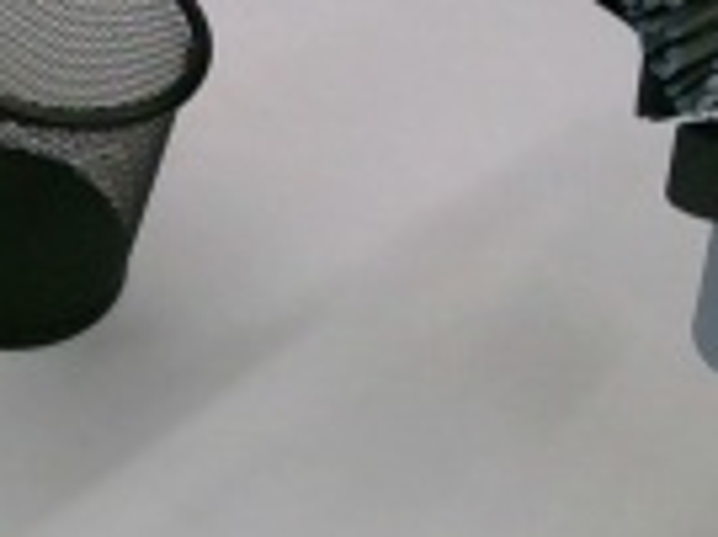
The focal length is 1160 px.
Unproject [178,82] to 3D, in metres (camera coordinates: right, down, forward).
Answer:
(-0.049, -0.050, 0.303)

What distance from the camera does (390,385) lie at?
1.289ft

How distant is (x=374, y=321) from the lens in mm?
410

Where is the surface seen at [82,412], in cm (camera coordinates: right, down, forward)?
(-8.2, 4.2, 34.1)

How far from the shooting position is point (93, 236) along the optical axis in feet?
1.066

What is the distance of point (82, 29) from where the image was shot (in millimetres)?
350

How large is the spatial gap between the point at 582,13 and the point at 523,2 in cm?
3.4

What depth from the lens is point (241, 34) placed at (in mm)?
494

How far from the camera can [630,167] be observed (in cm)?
52.9

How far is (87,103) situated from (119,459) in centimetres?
11.6

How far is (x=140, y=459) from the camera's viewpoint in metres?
0.338

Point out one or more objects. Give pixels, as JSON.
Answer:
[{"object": "mesh cup", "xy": [34, 130]}]

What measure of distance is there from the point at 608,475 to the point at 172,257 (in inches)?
6.34

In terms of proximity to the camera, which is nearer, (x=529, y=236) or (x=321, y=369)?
(x=321, y=369)

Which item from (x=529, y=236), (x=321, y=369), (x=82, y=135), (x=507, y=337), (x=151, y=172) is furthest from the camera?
(x=529, y=236)

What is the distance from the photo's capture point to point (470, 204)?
1.548 feet

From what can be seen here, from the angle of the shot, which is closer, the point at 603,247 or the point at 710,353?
the point at 710,353

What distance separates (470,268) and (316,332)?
0.256 feet
